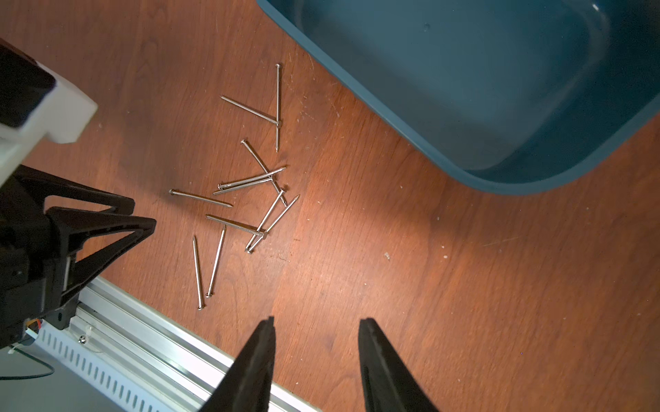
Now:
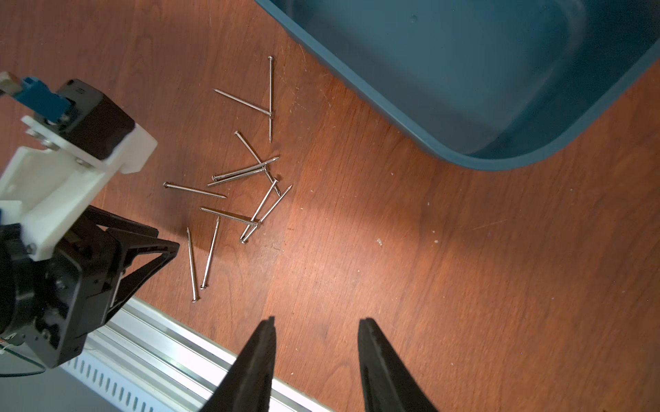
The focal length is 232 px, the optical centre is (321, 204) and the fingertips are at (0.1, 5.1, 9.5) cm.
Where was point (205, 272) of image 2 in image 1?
[211, 280]
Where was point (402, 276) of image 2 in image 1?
[409, 291]
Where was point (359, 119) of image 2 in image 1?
[368, 130]
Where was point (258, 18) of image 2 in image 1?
[265, 23]
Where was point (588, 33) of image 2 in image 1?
[610, 49]
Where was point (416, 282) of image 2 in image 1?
[424, 297]
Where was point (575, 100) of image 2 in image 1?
[598, 120]
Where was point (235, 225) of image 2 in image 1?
[241, 234]
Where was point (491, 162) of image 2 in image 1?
[501, 186]
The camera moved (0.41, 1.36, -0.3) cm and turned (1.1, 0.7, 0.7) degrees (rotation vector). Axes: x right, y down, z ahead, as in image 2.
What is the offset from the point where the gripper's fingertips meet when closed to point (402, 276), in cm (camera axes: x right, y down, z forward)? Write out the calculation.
Match in image 1: (409, 291)
Lens distortion: small, but non-square pixels can throw off triangulation
Estimated depth ≈ 20.0 cm
Right of the camera ≈ 6.9 cm
Down from the camera ≈ 5.8 cm
Offset = (right, down, depth) - fingertips = (6.9, 5.8, 20.0) - (0.1, 5.1, 9.5) = (6.8, 0.7, 10.5) cm
Would the fingertips close on that exact spot? no
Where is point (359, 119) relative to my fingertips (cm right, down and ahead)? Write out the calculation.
Match in image 1: (368, 130)
Lens distortion: small, but non-square pixels can throw off triangulation
Estimated depth ≈ 20.3 cm
Right of the camera ≈ 3.3 cm
Down from the camera ≈ -6.9 cm
Offset = (right, down, depth) - fingertips = (3.3, -6.9, 20.3) - (0.1, 5.1, 9.5) = (3.2, -12.0, 10.8) cm
Would the fingertips close on that exact spot? no
